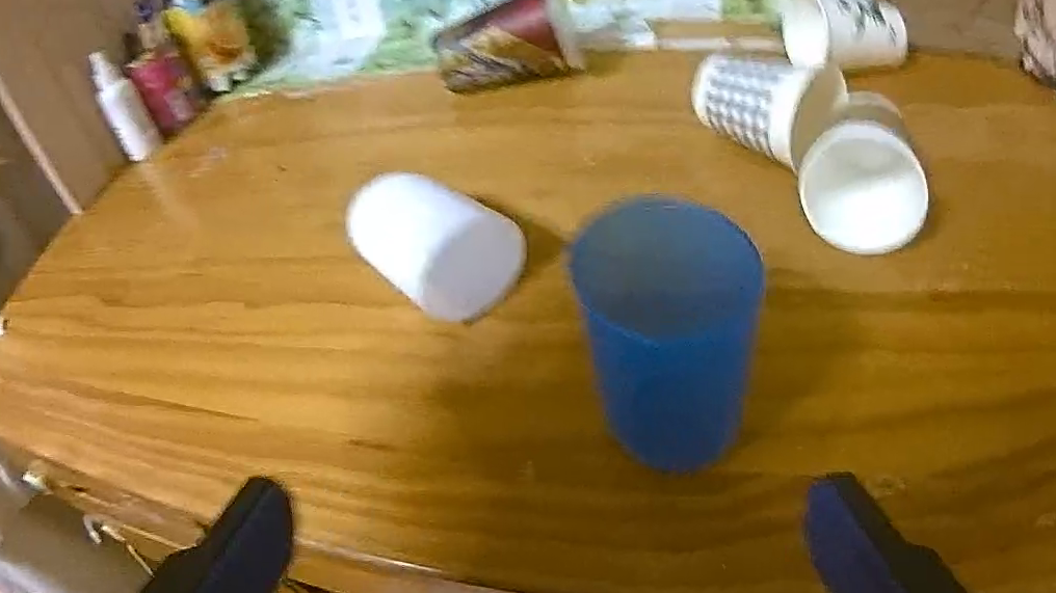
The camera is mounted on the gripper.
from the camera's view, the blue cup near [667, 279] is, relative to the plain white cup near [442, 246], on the right.
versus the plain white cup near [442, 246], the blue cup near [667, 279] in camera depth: closer
